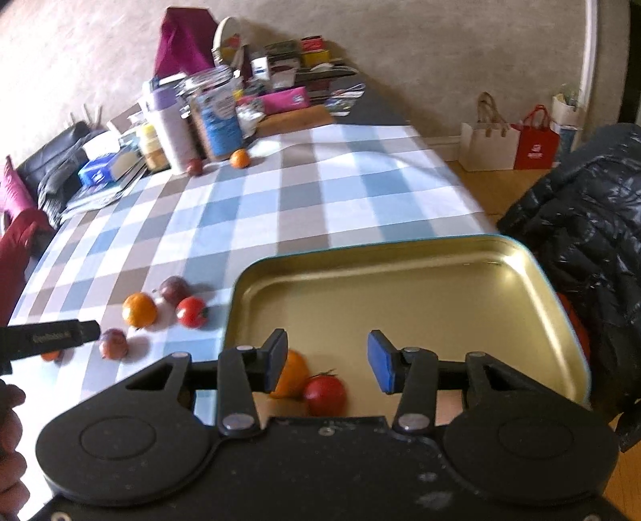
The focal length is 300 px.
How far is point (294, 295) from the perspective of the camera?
0.306 m

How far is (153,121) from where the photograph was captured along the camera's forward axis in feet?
1.573

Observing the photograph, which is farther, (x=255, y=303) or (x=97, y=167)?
(x=97, y=167)

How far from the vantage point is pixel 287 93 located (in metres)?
0.688

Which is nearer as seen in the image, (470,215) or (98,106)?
(470,215)

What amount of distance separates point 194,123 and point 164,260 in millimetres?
308

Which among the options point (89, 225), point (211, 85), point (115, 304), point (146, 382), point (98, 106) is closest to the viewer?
point (146, 382)

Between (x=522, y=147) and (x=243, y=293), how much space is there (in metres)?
2.093

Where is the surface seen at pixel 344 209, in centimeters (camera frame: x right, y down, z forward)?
(2.2, -7.3, 40.3)

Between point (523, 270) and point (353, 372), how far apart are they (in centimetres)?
21.2

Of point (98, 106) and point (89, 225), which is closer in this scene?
point (89, 225)

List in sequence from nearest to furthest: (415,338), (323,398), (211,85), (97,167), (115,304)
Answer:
1. (323,398)
2. (415,338)
3. (115,304)
4. (211,85)
5. (97,167)

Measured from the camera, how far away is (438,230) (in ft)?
1.166

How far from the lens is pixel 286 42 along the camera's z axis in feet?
4.056

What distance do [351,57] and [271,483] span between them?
175.3cm

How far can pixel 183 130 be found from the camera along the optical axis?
515mm

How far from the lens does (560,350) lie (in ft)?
0.689

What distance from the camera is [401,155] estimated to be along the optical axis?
0.493m

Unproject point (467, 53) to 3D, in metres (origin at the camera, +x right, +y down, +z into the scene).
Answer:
(0.823, -1.245, 1.305)

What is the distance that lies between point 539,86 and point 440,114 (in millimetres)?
835

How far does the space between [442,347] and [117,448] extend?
25.9cm

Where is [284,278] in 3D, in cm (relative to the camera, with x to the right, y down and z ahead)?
(-4.7, 1.6, 31.7)

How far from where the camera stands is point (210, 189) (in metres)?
0.496
